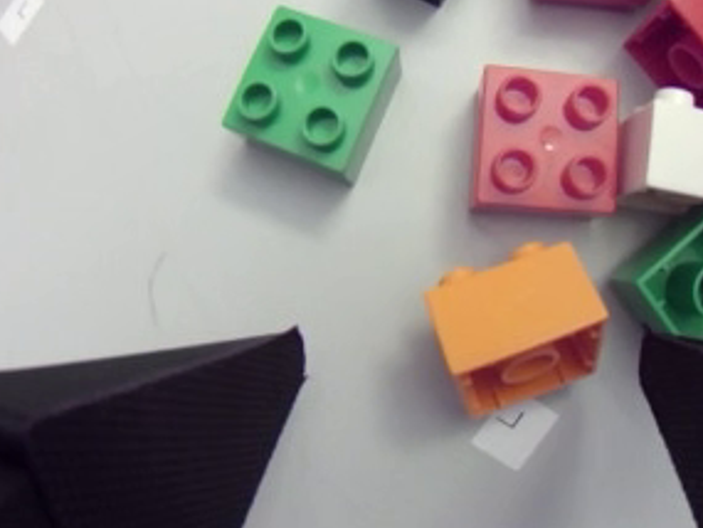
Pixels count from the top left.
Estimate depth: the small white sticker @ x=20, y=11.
~15.3 cm.
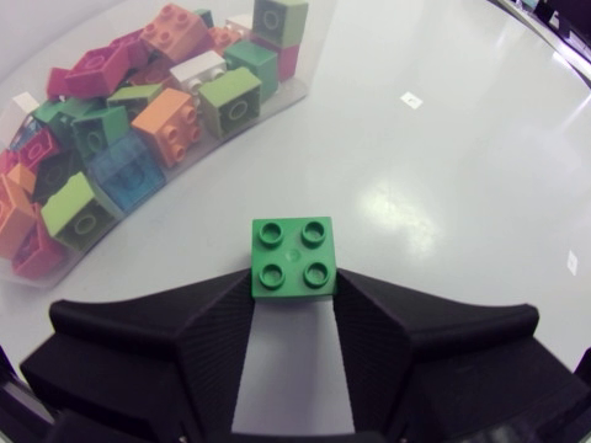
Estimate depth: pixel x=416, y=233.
~14.3 cm.
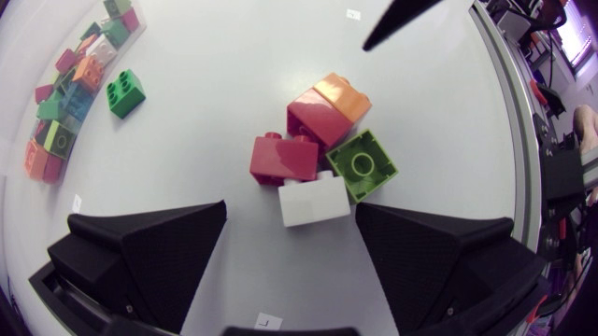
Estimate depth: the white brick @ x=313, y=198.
~9.6 cm.
